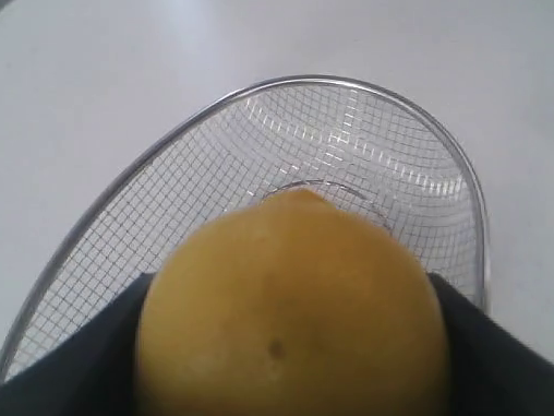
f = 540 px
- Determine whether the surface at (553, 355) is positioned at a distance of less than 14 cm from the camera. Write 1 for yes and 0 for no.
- 0
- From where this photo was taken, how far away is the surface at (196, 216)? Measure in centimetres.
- Maybe 36.7 cm.
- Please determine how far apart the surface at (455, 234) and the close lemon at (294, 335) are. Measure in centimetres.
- They're about 21.3 cm apart.
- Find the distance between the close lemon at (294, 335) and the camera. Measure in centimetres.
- It's roughly 8.1 cm from the lens.
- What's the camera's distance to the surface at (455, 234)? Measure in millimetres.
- That's 275 mm.
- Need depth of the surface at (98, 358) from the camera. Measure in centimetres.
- That's 8.3 cm.
